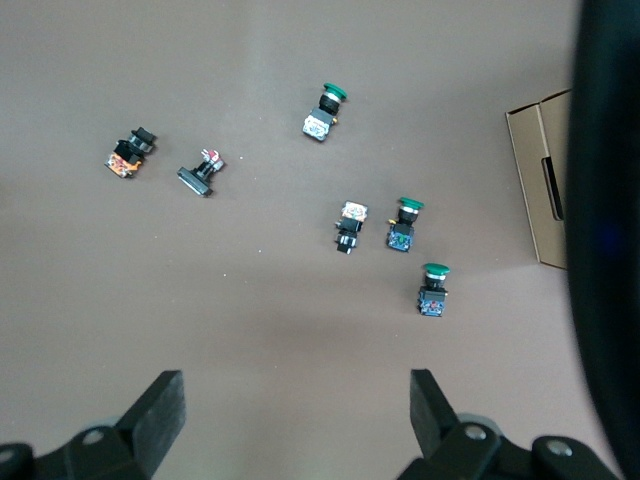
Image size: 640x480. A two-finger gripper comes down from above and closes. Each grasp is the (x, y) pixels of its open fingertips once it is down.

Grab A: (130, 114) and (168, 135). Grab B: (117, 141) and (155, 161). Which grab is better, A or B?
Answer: B

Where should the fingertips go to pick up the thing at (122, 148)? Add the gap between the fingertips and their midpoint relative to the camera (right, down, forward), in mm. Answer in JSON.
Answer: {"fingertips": [[134, 183], [136, 123]], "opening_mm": 88, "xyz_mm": [-279, -131, 574]}

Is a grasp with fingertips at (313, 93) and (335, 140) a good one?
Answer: Yes

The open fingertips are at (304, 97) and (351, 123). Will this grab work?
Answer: Yes

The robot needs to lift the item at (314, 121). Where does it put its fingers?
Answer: [[308, 105], [342, 123]]

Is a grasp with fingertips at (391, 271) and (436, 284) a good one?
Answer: No

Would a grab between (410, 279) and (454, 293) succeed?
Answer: Yes

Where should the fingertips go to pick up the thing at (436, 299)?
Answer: [[414, 284], [448, 292]]

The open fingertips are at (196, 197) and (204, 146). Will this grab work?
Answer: Yes

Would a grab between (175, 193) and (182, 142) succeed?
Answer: No

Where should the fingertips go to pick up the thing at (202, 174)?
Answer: [[184, 163], [218, 188]]

